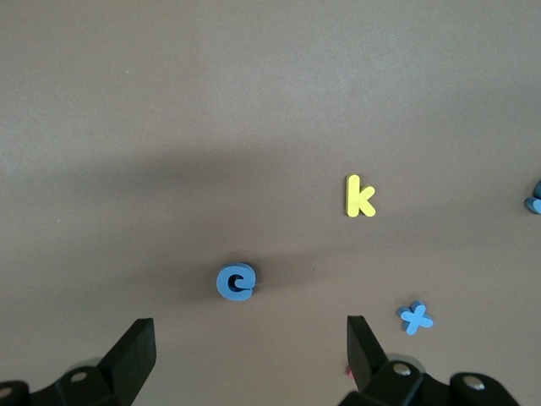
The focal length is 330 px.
- From the jaws, how far left or right is the blue g-shaped letter at (235, 282)? Answer in mm.
= left 18
- Is the blue g-shaped letter at (235, 282) beyond where the jaws end up after a 60 millimetres advance along their pointing direction? Return a boolean.
= True
